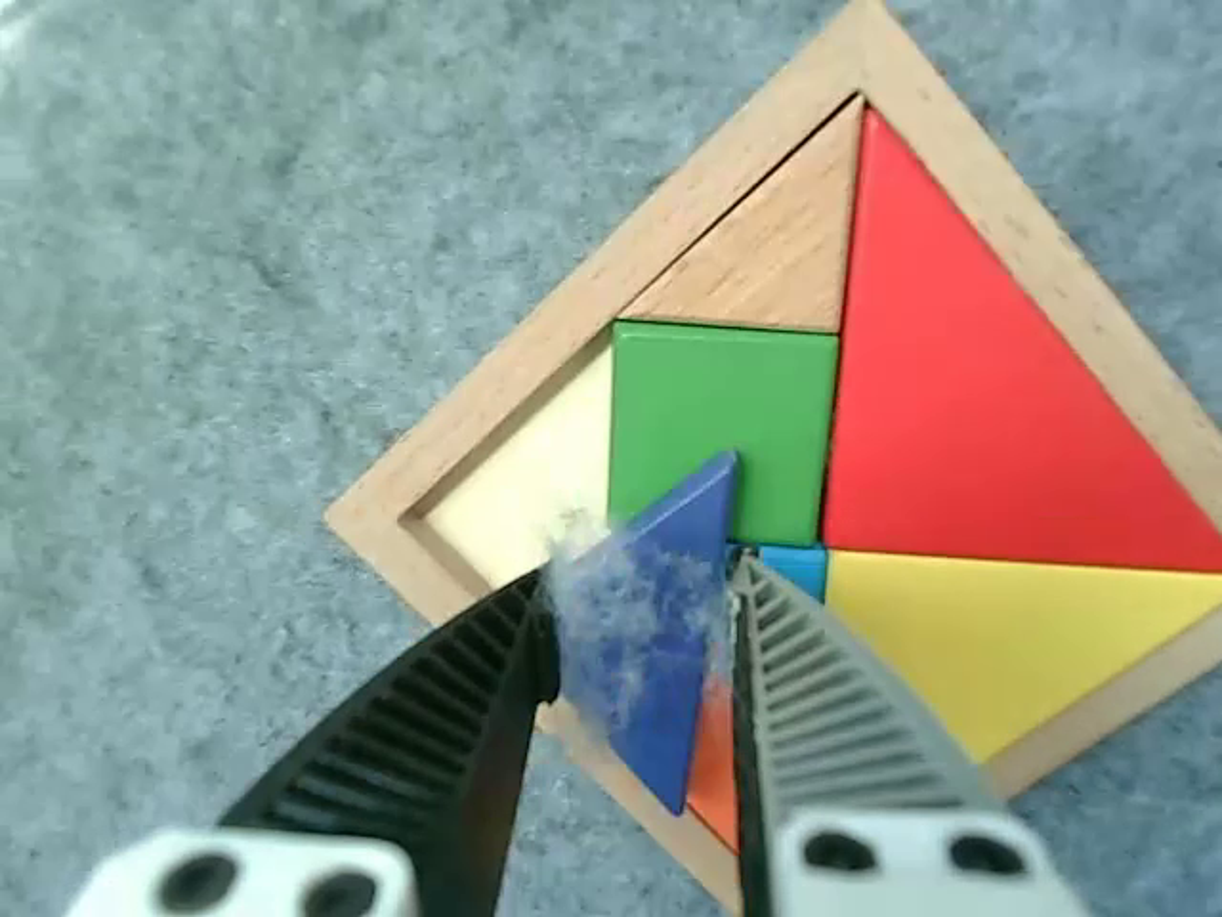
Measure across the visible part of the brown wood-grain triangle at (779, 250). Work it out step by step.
True size ≈ 2.3 cm
Endpoints: (737, 204), (841, 318)
Size in pixels = √((841 - 737)² + (318 - 204)²) = 154 px
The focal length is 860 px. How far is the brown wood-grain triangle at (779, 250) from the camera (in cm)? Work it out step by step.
Depth = focal length × true size / size in pixels = 860 × 2.3 / 154 = 12.8 cm
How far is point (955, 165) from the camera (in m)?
0.125
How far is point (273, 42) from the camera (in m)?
0.136
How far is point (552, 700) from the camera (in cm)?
12.9
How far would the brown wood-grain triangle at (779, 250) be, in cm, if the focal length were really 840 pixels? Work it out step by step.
Depth = focal length × true size / size in pixels = 840 × 2.3 / 154 = 12.5 cm
